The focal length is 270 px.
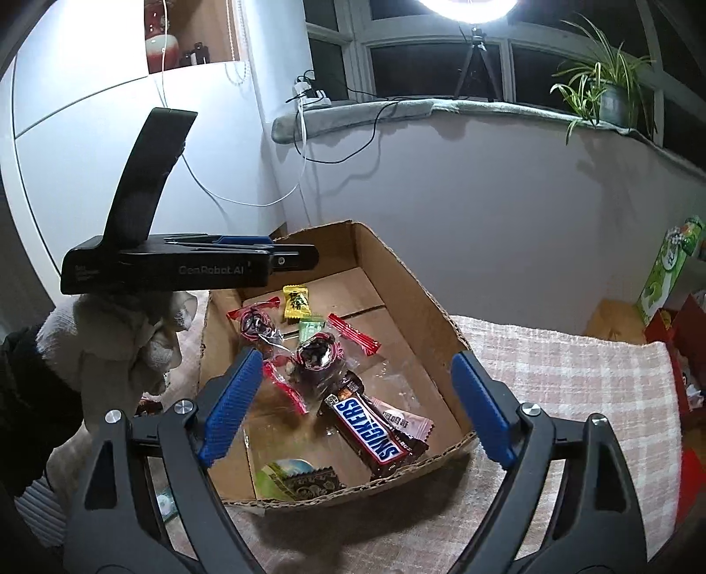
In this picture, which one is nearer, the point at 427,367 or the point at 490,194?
the point at 427,367

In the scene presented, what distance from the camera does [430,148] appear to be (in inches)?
20.79

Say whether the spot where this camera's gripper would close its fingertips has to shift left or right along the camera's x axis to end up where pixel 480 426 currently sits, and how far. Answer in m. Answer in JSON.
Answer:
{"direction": "right", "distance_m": 0.043}

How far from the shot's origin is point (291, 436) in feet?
0.572

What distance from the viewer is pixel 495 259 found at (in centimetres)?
60.7

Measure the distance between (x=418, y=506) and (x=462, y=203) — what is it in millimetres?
581

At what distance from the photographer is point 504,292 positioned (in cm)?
64.5

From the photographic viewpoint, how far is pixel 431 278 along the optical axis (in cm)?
72.1

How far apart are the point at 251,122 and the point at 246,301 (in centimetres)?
55.6

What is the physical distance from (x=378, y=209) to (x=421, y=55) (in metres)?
0.962

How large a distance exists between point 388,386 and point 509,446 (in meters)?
0.147

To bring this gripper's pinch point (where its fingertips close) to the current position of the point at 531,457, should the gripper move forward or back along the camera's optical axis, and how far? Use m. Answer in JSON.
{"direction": "back", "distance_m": 0.081}

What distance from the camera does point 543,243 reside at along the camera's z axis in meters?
0.525

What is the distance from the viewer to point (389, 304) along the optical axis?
10.48 inches

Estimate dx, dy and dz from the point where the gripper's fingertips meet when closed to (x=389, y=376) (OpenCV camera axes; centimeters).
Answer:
(2.7, 4.2, 7.8)

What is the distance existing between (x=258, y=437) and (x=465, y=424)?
0.153 metres

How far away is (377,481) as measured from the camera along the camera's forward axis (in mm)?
98

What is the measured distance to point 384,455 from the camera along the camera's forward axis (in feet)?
0.460

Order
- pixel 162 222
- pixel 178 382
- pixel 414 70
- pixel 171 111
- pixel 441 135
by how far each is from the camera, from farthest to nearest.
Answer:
pixel 414 70
pixel 441 135
pixel 162 222
pixel 178 382
pixel 171 111

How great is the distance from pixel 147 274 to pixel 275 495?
0.149 m

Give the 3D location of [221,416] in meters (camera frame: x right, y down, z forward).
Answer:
(-0.042, 0.044, 0.071)

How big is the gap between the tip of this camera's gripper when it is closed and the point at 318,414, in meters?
0.087

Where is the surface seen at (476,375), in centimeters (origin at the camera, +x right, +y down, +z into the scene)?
(4.6, 3.6, 9.1)

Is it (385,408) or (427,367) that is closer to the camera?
(385,408)

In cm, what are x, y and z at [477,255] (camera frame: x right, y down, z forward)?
(30.3, -5.8, 62.4)

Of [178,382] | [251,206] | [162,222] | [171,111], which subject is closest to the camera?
[171,111]

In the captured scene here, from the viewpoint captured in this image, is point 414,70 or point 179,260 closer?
point 179,260
